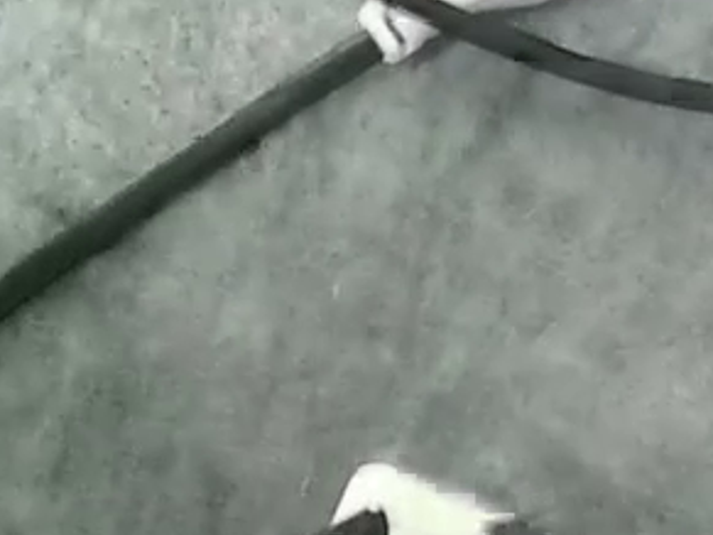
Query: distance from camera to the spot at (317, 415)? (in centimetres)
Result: 16.6 centimetres, roughly.
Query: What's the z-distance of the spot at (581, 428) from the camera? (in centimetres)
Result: 16.1 centimetres from the camera.
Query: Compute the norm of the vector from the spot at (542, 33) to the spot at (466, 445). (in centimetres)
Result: My estimate is 6.6 centimetres.
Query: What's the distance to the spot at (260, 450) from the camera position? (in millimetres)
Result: Looks like 166 millimetres.
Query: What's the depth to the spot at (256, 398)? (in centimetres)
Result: About 16.8 centimetres from the camera.
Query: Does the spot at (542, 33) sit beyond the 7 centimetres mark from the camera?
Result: yes
